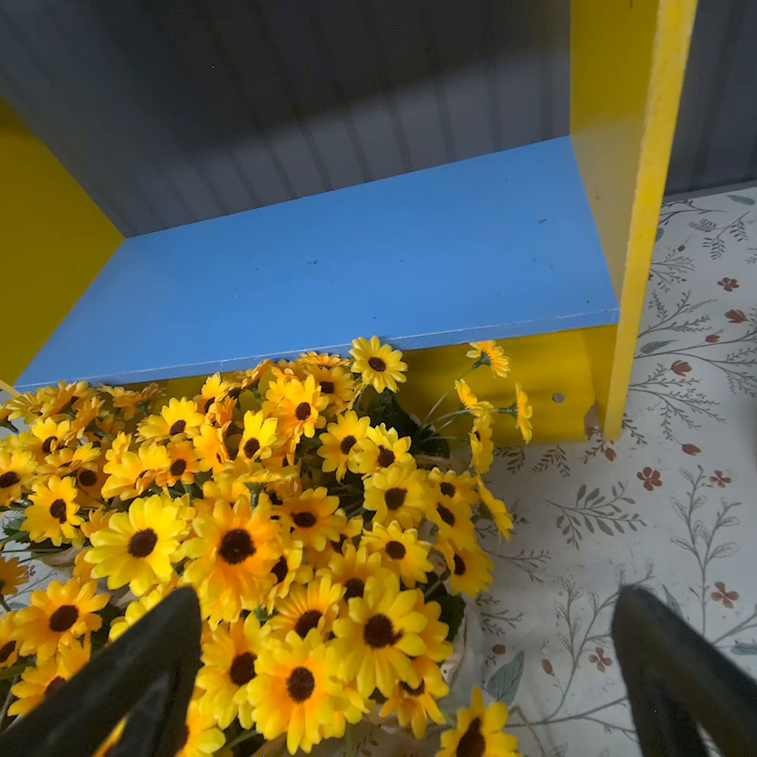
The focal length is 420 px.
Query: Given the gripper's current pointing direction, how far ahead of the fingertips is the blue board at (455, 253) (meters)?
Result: 0.257 meters
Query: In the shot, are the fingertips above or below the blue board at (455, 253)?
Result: below
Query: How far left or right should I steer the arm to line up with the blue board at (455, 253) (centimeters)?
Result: 2.8 centimeters right
